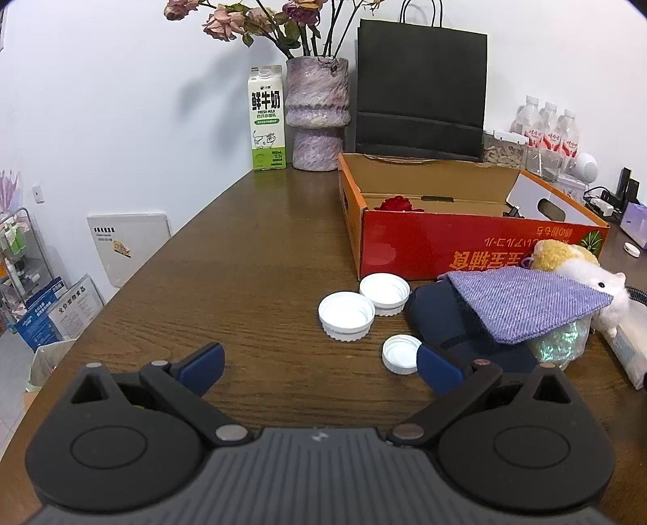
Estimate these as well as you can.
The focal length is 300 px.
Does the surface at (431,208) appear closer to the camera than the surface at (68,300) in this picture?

yes

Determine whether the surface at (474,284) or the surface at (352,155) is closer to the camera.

the surface at (474,284)

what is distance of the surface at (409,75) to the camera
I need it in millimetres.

approx. 464 mm

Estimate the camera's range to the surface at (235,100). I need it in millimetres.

approx. 634 mm

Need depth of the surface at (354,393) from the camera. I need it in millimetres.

approx. 178 mm

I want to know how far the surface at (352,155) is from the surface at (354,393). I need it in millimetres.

approx. 349 mm

